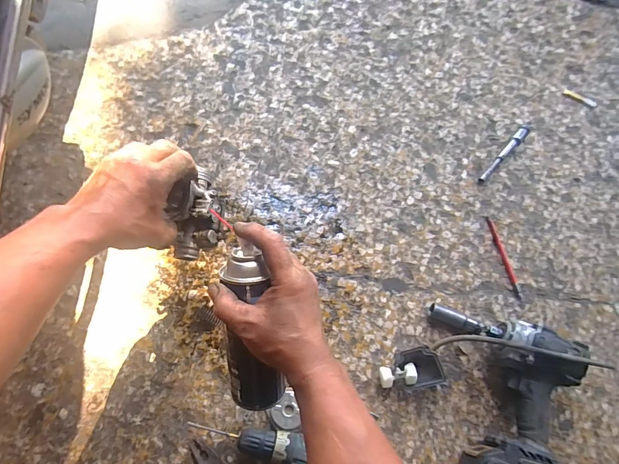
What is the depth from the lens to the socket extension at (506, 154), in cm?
68.8
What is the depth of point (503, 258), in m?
0.65
